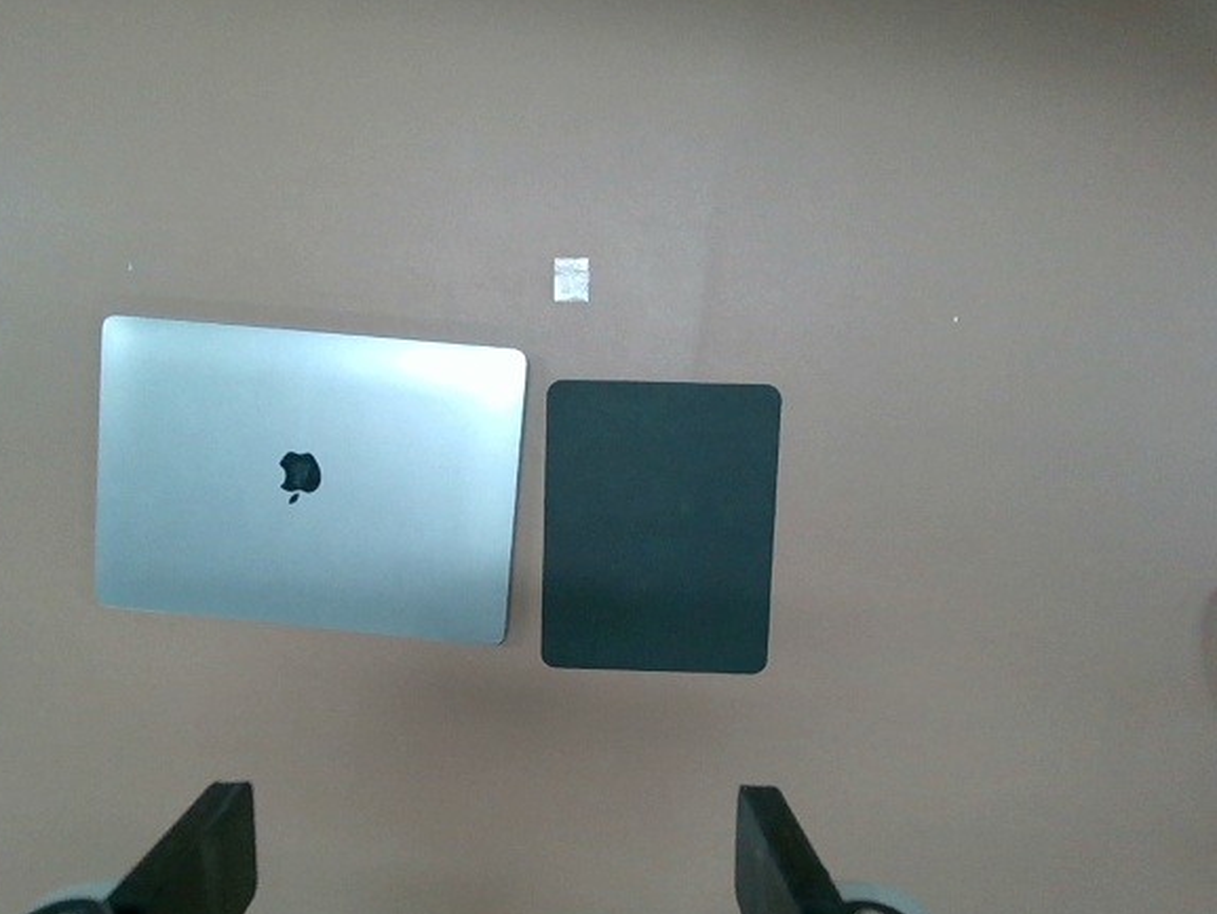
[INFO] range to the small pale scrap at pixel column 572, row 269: 0.567 metres
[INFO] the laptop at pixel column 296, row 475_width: 0.210 metres
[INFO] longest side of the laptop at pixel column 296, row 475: 0.306 metres
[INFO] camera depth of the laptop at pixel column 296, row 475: 0.583 metres
